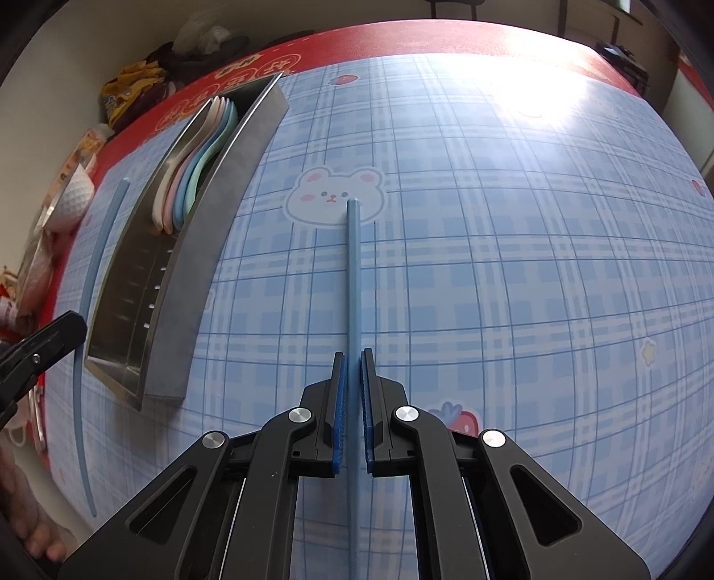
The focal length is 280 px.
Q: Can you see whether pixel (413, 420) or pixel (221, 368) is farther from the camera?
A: pixel (221, 368)
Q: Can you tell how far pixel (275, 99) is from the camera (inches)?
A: 7.5
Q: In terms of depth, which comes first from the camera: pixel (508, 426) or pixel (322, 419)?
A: pixel (322, 419)
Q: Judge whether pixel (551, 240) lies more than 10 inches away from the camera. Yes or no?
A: no
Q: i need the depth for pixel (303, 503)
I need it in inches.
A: 4.3
